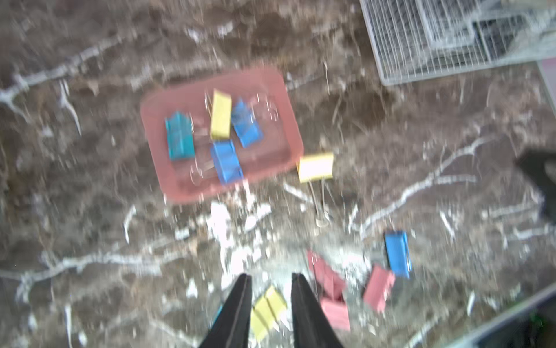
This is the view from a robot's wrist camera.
Is the fingertip distance to the yellow clip at [315, 164] shorter than 15 cm? -> nope
Could you work out how far sideways the hand has to go to line up with the blue clip at [396, 238]? A rough figure will do. -> That's 18 cm right.
